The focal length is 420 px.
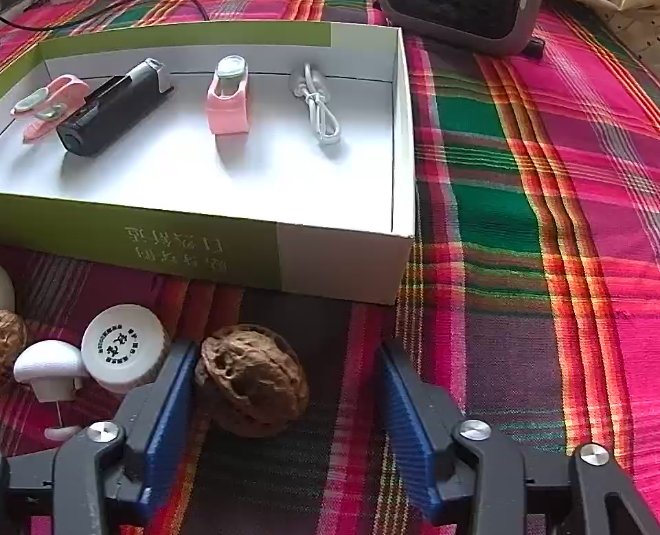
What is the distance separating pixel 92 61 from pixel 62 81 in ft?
0.115

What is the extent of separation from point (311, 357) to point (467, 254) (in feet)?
0.232

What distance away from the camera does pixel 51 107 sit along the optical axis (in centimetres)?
18.7

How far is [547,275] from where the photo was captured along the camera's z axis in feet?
0.495

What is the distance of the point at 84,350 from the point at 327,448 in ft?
0.249

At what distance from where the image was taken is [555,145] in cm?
20.2

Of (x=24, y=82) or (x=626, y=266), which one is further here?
(x=24, y=82)

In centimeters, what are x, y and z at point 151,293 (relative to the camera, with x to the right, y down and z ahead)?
(-6.3, 1.0, 14.1)

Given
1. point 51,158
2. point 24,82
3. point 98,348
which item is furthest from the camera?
point 24,82

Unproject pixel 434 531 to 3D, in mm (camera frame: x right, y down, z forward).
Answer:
(31, 74, 99)

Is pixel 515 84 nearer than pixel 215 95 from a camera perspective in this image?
No

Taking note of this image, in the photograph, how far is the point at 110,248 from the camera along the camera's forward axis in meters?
0.134

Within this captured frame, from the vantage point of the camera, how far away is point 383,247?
0.117 m

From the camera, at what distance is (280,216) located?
0.162m

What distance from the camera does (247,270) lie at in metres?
0.133

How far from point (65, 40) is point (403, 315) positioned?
262 millimetres

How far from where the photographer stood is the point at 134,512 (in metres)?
0.061

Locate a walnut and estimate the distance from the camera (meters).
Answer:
(253, 381), 0.103 meters
